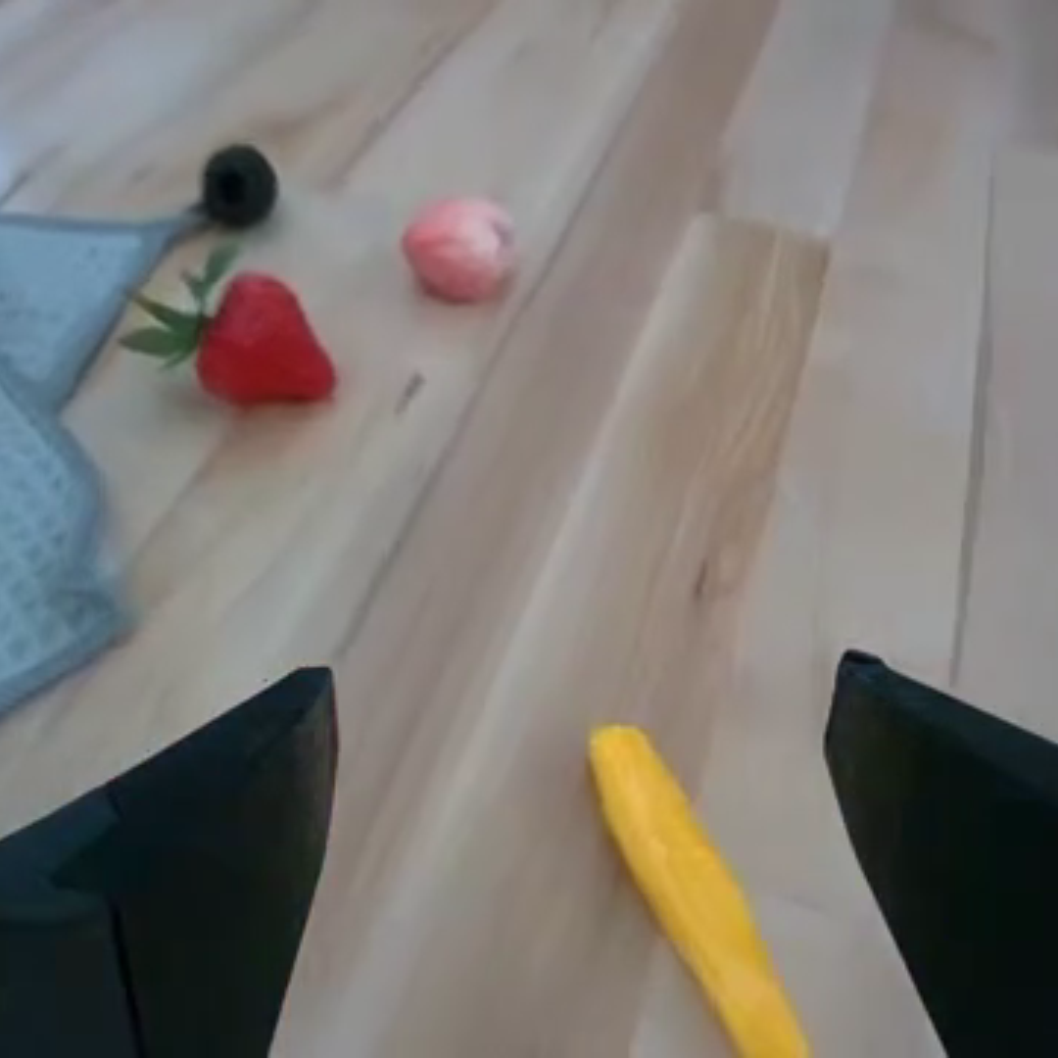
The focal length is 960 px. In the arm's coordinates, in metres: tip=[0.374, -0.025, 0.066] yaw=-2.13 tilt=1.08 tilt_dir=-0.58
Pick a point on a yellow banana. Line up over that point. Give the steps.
Yellow banana: pixel (695, 891)
Where the gripper would land: (533, 938)
Offset right in the image ≈ 0.027 m
Offset up in the image ≈ 0.004 m
Image right, in the arm's axes = (cos(yaw), sin(yaw)) = (cos(-2.13), sin(-2.13)) = (-0.531, -0.848)
Image up, in the arm's axes = (-sin(yaw), cos(yaw)) = (0.848, -0.531)
Move = offset right × image right + offset up × image up = 0.027 × (-0.531, -0.848) + 0.004 × (0.848, -0.531) = (-0.011, -0.025) m
Goal = tip + move = (0.374, -0.025) + (-0.011, -0.025) = (0.363, -0.050) m
Length of the move = √((-0.011)² + (-0.025)²) = 0.027 m
Already lined up (within 0.02 m)? 0.027 ≥ 0.02, so no
